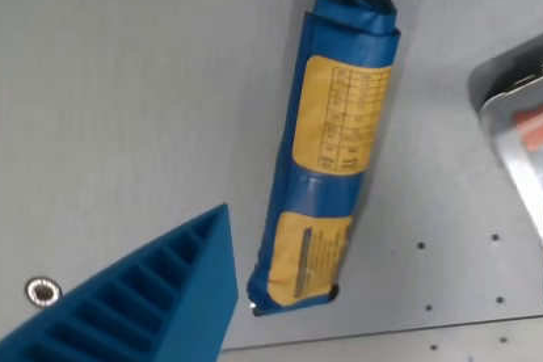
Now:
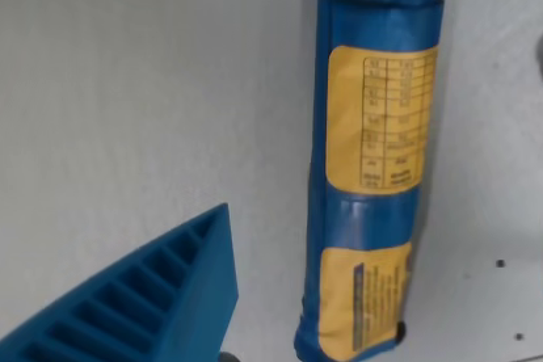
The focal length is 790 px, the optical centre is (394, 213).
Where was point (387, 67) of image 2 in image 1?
[351, 77]
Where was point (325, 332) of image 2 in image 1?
[274, 279]
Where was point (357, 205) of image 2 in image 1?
[313, 180]
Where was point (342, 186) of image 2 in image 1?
[304, 164]
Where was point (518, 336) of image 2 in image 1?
[428, 307]
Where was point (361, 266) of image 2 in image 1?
[310, 230]
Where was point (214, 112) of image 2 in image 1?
[208, 92]
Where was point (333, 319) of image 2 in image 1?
[282, 269]
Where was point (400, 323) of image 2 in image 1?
[335, 284]
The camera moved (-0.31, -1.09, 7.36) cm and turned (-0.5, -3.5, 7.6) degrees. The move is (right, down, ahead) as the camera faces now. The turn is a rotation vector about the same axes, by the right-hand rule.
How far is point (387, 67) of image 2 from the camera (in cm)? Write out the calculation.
Match in image 1: (351, 77)
Lens distortion: small
Corrected for the turn = (351, 77) rotated by (0.5, 3.5, -7.6) degrees = (381, 74)
Disparity in y = 74 - 67 = 7 px, too small to triangulate
Depth by eye ~ 24.3 cm
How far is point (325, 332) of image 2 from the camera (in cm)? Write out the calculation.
Match in image 1: (274, 279)
Lens distortion: small
Corrected for the turn = (274, 279) rotated by (0.5, 3.5, -7.6) degrees = (332, 284)
Disparity in y = 284 - 332 = -48 px
Pixels from centre = 284 - 213 = 71 px
Depth = (focal length * move down - pixels from centre * move ahead) / disparity = (790 * (-1.09) - 71 * 7.36) / (-48) = (-861.1 - 522.56) / (-48) = -1383.66 / (-48) = 28.8 cm
